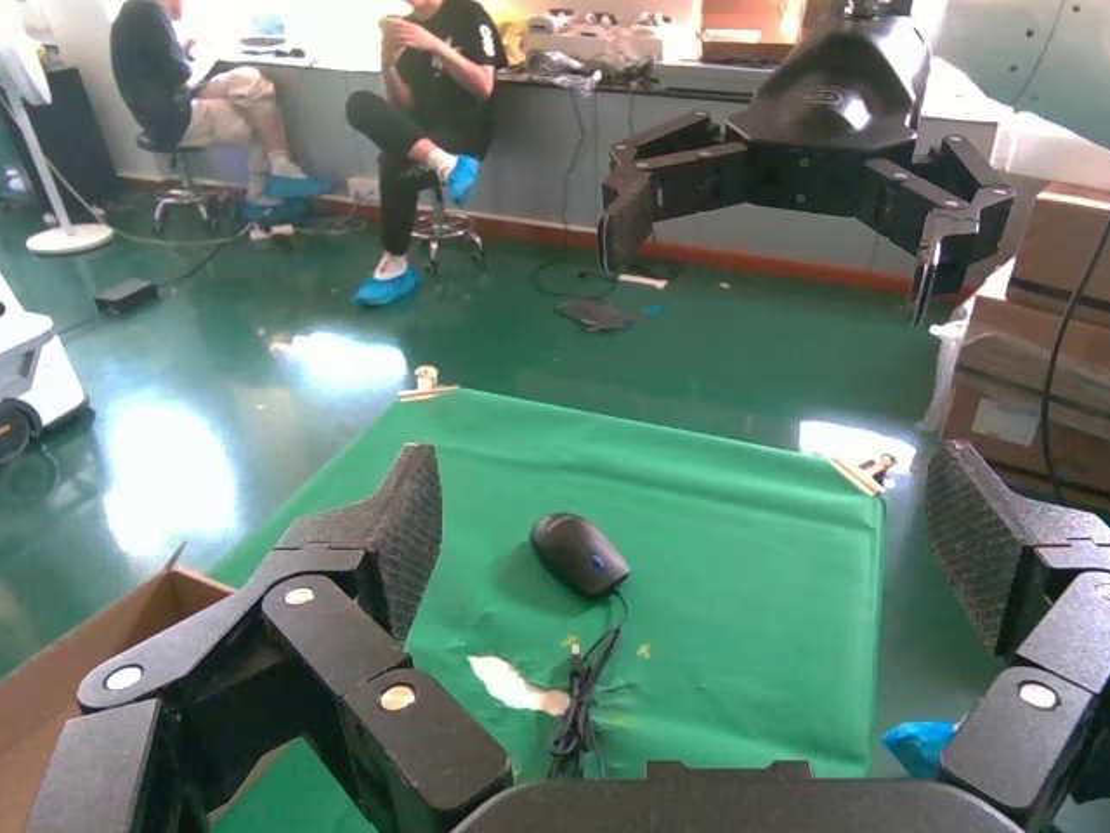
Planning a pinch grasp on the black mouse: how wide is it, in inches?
2.2 inches.
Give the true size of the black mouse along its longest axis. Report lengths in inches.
3.7 inches.
